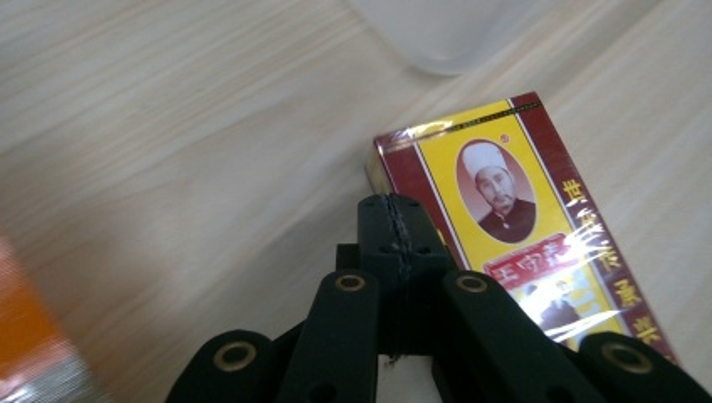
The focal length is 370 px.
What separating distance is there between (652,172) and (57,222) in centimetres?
21.9

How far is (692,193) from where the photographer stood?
0.14 metres

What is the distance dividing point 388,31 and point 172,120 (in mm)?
91

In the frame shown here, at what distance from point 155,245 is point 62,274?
29mm

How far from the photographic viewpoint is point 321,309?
0.07m

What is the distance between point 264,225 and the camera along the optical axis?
0.409ft

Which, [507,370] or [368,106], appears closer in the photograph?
[507,370]

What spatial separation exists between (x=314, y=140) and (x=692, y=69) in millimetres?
171

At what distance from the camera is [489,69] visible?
15.0cm

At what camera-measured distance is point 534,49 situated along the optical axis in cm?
15.6

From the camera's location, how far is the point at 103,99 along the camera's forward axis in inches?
5.15

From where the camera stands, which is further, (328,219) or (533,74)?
(533,74)

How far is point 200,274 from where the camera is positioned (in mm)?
118

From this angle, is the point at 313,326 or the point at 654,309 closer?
the point at 313,326

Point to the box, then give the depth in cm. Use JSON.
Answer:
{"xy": [538, 227], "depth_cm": 12.5}

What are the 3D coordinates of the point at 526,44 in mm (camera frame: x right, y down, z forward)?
(73, -68, 156)

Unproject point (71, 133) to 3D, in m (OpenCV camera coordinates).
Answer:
(-0.100, -0.024, 0.127)

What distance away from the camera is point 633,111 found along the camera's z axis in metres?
0.15
